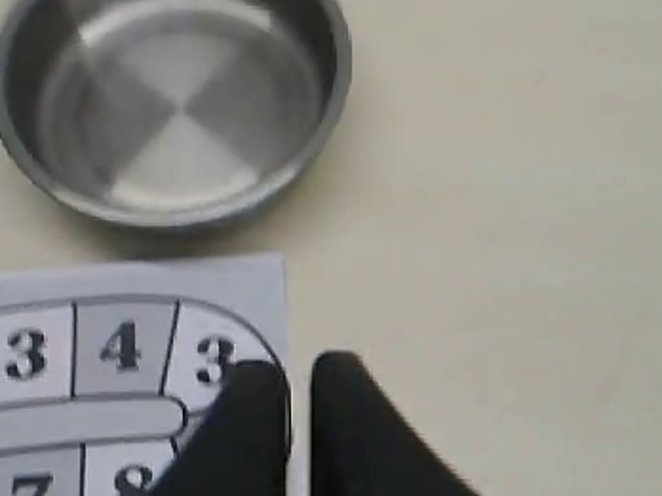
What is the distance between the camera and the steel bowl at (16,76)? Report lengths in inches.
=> ~18.2 in
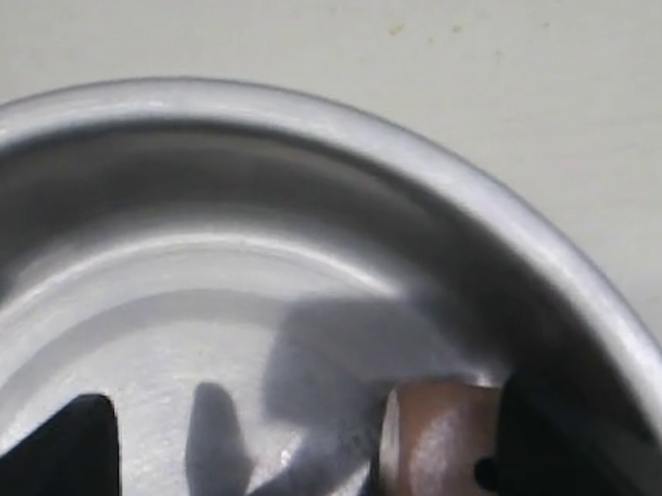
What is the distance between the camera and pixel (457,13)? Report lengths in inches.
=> ~7.2 in
